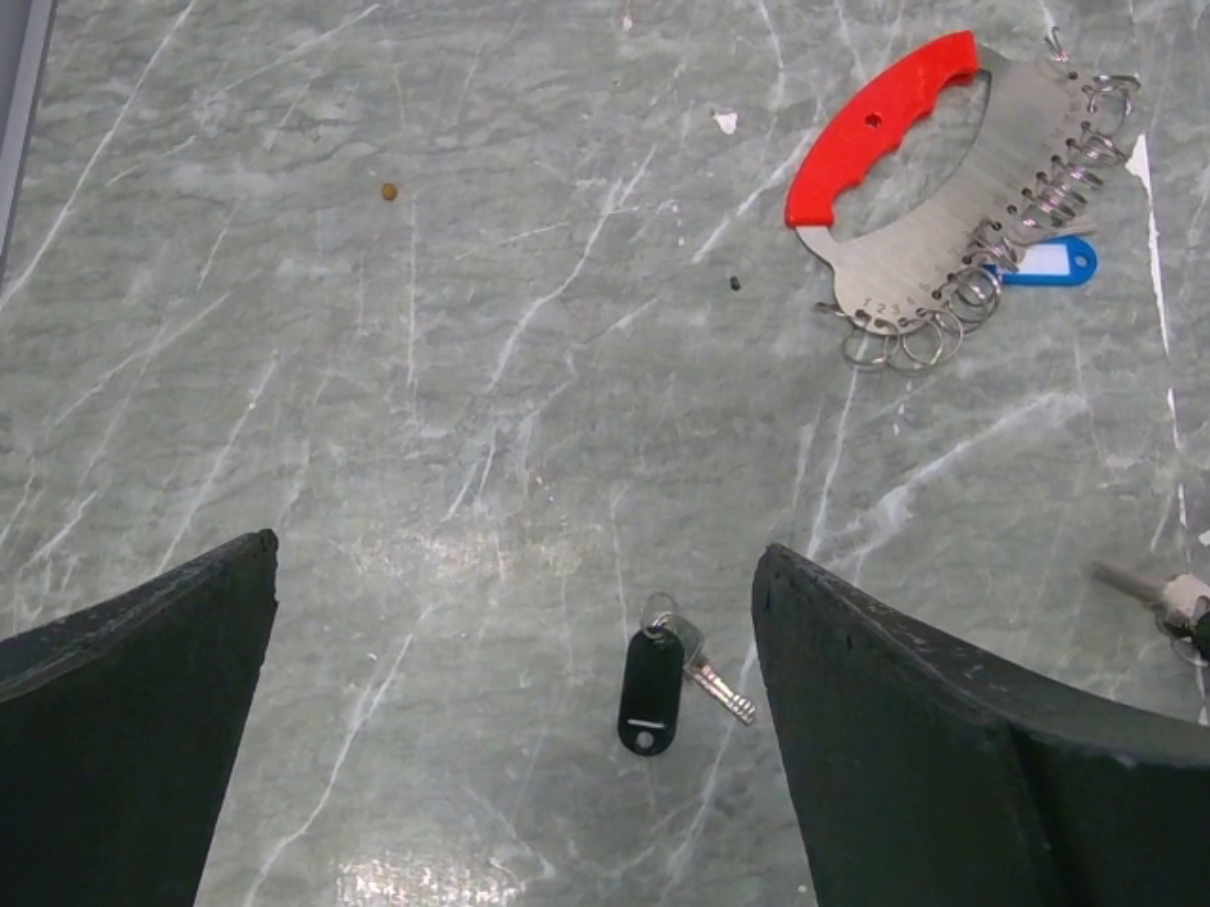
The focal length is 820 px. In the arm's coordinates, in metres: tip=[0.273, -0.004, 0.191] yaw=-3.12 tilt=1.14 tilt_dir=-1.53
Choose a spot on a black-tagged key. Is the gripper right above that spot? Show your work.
Black-tagged key: at (651, 688)
Going straight down, the gripper lands at: (548, 614)
Gap right in the image ≈ 0.039 m
Gap up in the image ≈ -0.028 m
Image right, in the arm's axes = (cos(yaw), sin(yaw)) = (cos(-3.12), sin(-3.12)) = (-1.000, -0.022)
Image up, in the arm's axes = (-sin(yaw), cos(yaw)) = (0.022, -1.000)
Move = gap right × image right + gap up × image up = 0.039 × (-1.000, -0.022) + (-0.028) × (0.022, -1.000) = (-0.040, 0.027) m
Target = tip + move = (0.273, -0.004) + (-0.040, 0.027) = (0.233, 0.023) m
Distance to move = √((-0.040)² + 0.027²) = 0.048 m
Lined up (within 0.02 m)? 0.048 ≥ 0.02, so no
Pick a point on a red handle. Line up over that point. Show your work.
Red handle: at (880, 114)
Going straight down, the gripper lands at: (548, 614)
Gap right in the image ≈ 0.142 m
Gap up in the image ≈ 0.214 m
Image right, in the arm's axes = (cos(yaw), sin(yaw)) = (cos(-3.12), sin(-3.12)) = (-1.000, -0.022)
Image up, in the arm's axes = (-sin(yaw), cos(yaw)) = (0.022, -1.000)
Move = gap right × image right + gap up × image up = 0.142 × (-1.000, -0.022) + 0.214 × (0.022, -1.000) = (-0.137, -0.217) m
Target = tip + move = (0.273, -0.004) + (-0.137, -0.217) = (0.136, -0.221) m
Distance to move = √((-0.137)² + (-0.217)²) = 0.257 m
Lined up before moving (within 0.02 m)? 0.257 ≥ 0.02, so no
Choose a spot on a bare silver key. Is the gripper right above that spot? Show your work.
Bare silver key: at (674, 622)
Going straight down, the gripper lands at: (548, 614)
Gap right in the image ≈ 0.049 m
Gap up in the image ≈ -0.003 m
Image right, in the arm's axes = (cos(yaw), sin(yaw)) = (cos(-3.12), sin(-3.12)) = (-1.000, -0.022)
Image up, in the arm's axes = (-sin(yaw), cos(yaw)) = (0.022, -1.000)
Move = gap right × image right + gap up × image up = 0.049 × (-1.000, -0.022) + (-0.003) × (0.022, -1.000) = (-0.049, 0.002) m
Target = tip + move = (0.273, -0.004) + (-0.049, 0.002) = (0.224, -0.002) m
Distance to move = √((-0.049)² + 0.002²) = 0.049 m
Lined up (within 0.02 m)? 0.049 ≥ 0.02, so no
